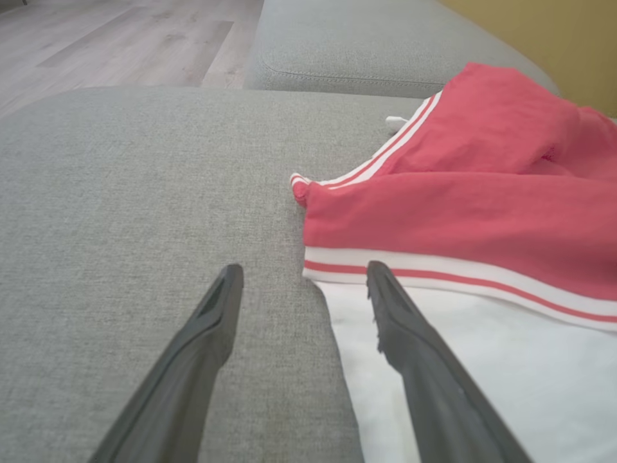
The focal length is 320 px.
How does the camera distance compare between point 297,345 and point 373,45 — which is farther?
point 373,45

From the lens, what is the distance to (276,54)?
51.6cm

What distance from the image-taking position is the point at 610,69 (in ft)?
1.664

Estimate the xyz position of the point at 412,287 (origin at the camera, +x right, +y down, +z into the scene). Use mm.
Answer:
(49, 27, 148)

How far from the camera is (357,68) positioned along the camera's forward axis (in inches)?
19.42

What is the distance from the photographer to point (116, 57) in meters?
1.395

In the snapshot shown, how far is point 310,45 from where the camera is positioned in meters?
0.517

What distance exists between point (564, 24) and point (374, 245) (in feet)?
2.481

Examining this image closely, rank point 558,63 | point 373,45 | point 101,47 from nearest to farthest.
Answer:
point 373,45
point 558,63
point 101,47

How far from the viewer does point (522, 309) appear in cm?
14.6

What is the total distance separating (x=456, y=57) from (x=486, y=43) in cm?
13.6

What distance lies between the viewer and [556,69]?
24.08 inches

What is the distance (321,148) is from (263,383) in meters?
0.169

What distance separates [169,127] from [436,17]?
711 millimetres

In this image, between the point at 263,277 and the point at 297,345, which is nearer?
the point at 297,345

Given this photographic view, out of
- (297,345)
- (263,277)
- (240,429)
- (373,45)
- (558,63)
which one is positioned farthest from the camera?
(558,63)

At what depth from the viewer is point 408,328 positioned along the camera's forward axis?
0.253 ft

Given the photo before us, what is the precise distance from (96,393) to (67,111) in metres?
0.276

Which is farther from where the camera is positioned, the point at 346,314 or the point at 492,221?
the point at 492,221

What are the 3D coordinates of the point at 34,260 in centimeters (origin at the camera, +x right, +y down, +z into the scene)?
(-13.8, 1.4, 15.0)

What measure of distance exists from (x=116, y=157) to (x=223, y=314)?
189mm

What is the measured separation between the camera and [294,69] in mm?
488

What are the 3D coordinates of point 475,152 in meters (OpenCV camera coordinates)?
(0.100, -0.048, 0.191)
